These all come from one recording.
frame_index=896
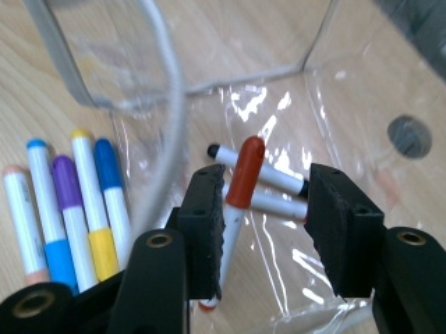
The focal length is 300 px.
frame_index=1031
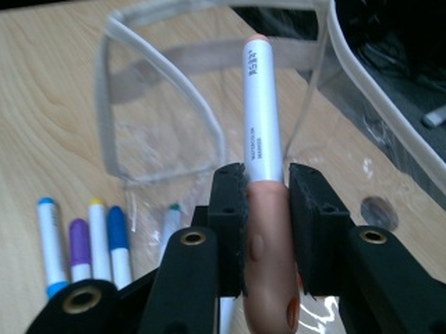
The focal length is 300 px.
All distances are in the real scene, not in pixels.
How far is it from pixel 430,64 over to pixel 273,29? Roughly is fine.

Looks like 185 centimeters.

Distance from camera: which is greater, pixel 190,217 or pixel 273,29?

Pixel 190,217 is farther.

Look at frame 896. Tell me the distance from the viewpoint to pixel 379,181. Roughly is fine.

The camera is 29 centimeters from pixel 379,181.

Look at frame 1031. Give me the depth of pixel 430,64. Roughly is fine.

Looks like 164 centimeters.

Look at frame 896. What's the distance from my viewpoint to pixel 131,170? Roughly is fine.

That's 27 centimeters.

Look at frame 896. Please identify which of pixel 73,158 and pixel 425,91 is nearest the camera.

Going with pixel 73,158.

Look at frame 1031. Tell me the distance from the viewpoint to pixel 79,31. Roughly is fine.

The camera is 47 centimeters from pixel 79,31.

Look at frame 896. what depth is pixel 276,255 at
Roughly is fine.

Pixel 276,255 sits about 26 centimeters away.

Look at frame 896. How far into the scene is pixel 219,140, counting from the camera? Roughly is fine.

Roughly 29 centimeters from the viewpoint.

